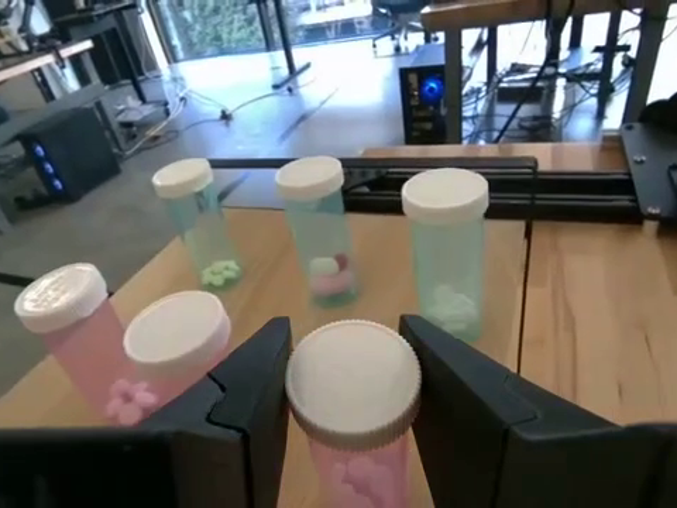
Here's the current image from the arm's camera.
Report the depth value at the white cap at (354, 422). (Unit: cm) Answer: 7.7 cm.
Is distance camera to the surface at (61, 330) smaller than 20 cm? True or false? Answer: True.
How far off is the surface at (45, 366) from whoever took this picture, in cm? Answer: 19.6 cm.
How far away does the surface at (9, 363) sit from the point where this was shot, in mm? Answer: 1649 mm.
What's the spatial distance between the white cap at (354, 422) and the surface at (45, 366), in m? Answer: 0.182 m.
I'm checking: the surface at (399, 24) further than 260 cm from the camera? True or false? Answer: True.
